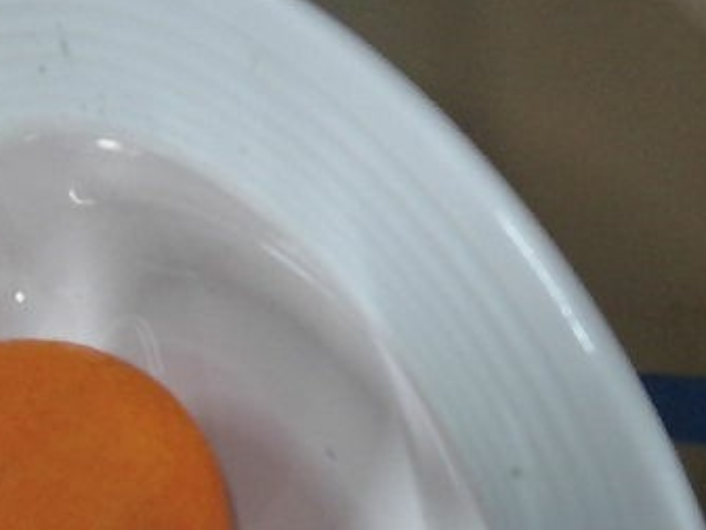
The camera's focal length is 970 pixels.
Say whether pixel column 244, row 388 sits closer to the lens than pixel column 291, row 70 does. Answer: nope
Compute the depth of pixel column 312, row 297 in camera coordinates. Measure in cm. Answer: 15.6 cm
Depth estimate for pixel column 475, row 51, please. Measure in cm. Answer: 13.6 cm
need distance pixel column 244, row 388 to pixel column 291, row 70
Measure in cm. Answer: 7.3 cm
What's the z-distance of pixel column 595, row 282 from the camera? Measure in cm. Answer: 13.3 cm
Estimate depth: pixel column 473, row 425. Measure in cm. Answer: 11.6 cm
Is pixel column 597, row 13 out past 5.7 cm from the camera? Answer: yep
